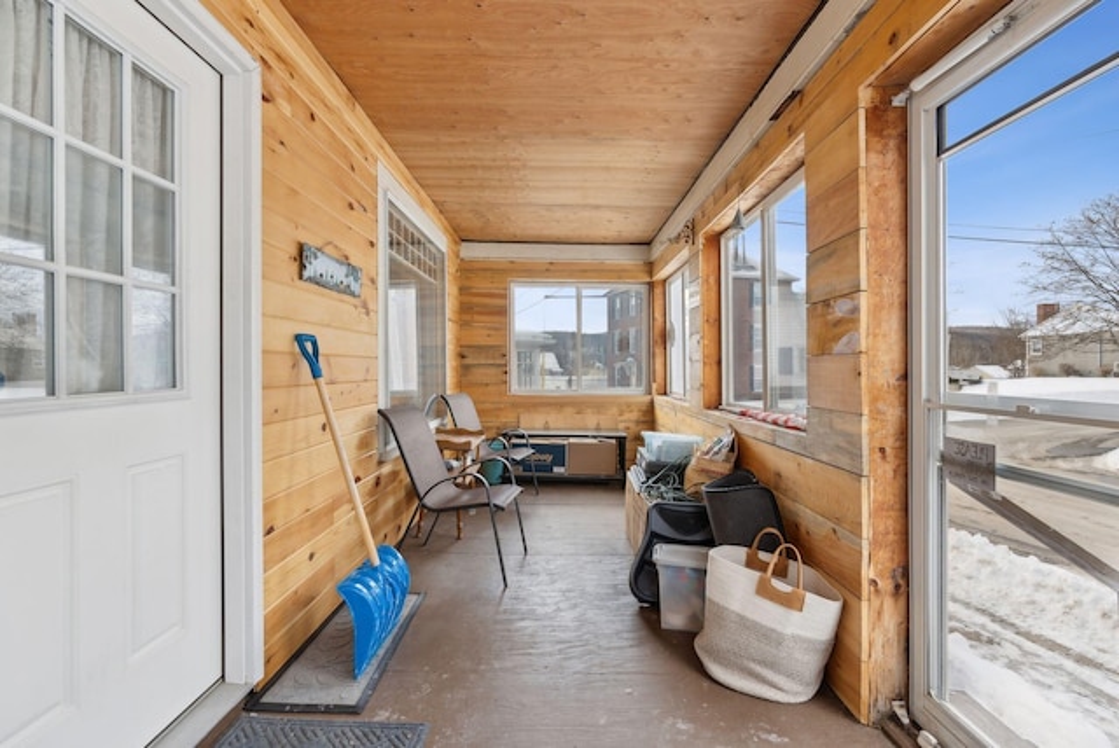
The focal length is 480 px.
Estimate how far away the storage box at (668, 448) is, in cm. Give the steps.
Endpoints: (641, 436), (702, 442)
True size ≈ 39.0 cm
Apparent size = √((702 − 641)² + (442 − 436)²) = 61 px
Distance = focal length × true size / apparent size = 480 × 39.0 / 61 = 306.9 cm
